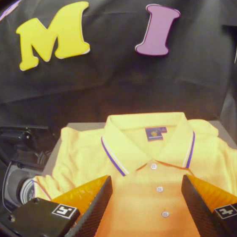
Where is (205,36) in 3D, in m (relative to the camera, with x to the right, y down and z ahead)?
(0.346, -0.432, 0.417)

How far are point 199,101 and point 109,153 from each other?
57.8 centimetres

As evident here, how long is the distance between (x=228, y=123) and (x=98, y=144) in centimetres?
64.1

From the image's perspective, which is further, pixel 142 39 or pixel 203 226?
pixel 142 39

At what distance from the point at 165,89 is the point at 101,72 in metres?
0.307

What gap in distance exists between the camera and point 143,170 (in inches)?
7.74

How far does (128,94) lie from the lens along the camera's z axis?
64.9cm

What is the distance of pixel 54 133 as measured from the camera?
14.67 inches

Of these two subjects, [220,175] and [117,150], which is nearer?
[220,175]

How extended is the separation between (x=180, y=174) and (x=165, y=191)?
4.1 centimetres

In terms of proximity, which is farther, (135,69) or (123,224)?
(135,69)

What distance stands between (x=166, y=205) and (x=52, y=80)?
66.8cm

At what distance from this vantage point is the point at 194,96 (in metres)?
0.596

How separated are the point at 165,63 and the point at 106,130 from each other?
1.575 ft

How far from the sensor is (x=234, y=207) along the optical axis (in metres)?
0.047

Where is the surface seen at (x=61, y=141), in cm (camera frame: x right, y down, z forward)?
(-12.5, 5.3, 27.8)

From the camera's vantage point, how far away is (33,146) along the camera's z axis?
15.63 inches

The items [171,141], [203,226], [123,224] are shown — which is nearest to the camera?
[203,226]

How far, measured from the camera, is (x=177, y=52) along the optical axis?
0.508 meters

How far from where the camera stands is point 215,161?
0.172 meters

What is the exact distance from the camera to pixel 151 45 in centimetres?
49.4

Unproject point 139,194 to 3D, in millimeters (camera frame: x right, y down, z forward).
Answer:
(24, 121, 164)

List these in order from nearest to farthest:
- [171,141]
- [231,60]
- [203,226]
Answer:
[203,226], [171,141], [231,60]
